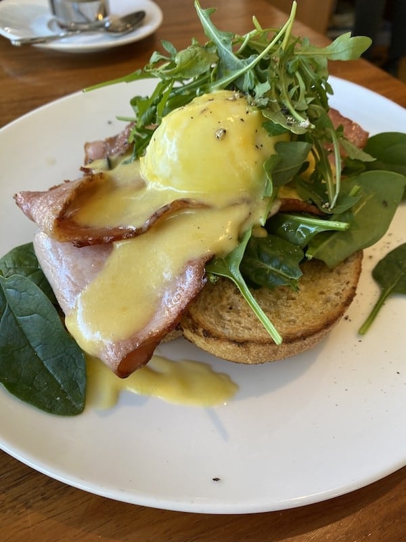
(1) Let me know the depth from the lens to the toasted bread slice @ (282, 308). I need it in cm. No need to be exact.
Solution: 39 cm
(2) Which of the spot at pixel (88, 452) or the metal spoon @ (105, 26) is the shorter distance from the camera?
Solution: The spot at pixel (88, 452)
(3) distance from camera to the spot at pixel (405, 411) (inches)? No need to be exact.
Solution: 14 in
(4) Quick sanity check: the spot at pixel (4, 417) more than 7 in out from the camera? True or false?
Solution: True
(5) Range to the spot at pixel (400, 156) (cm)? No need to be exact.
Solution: 46 cm
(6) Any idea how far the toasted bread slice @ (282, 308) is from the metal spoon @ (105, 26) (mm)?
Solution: 376 mm
